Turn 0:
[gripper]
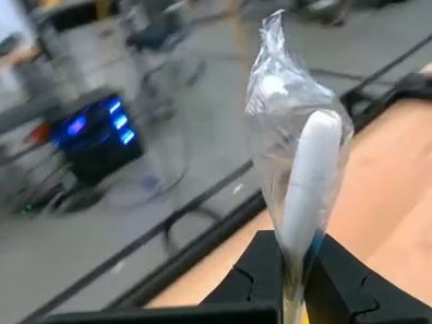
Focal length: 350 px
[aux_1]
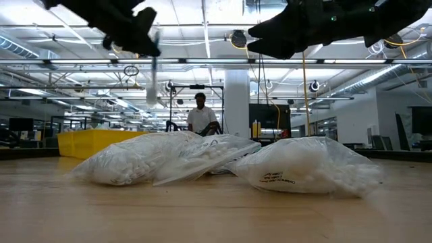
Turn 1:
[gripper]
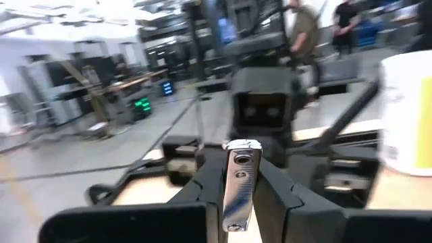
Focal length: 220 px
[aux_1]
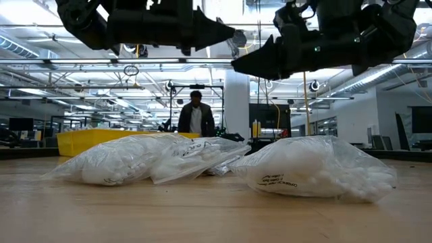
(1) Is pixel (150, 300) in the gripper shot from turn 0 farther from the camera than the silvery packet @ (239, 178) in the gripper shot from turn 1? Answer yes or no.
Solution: Yes.
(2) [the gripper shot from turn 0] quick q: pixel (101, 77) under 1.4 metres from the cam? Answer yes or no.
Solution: No.
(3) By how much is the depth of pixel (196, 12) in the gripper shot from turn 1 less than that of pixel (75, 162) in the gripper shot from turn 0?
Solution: 1.29 metres.
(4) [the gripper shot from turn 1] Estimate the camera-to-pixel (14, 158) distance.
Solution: 3.88 metres.
